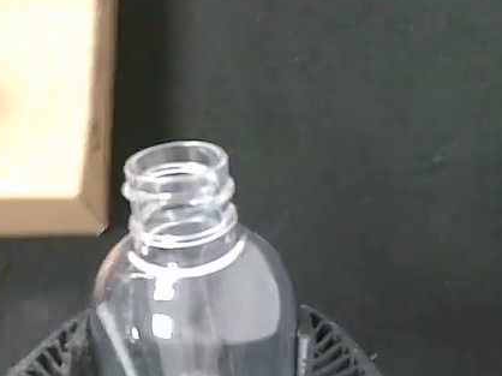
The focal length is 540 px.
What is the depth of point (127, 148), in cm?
24.4
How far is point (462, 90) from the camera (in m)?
0.246
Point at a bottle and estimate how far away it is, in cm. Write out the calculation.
Position in the image: (191, 318)
Opposite edges: (94, 345), (294, 345)
Apparent size = 294 - 94 = 200 px
Physical size ~ 4.4 cm
Depth = focal length * physical size / apparent size = 540 * 4.4 / 200 = 11.9 cm
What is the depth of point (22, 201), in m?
0.195
